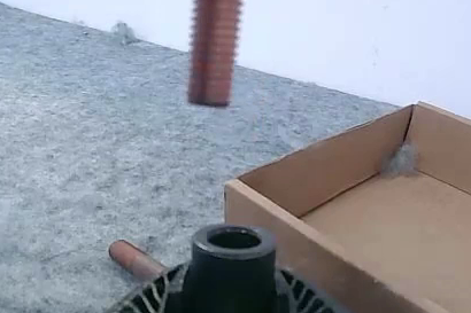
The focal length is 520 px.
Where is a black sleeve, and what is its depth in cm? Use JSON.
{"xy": [231, 308], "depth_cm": 11.8}
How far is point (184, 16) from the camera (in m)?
0.504
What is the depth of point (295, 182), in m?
0.243
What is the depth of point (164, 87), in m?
0.414
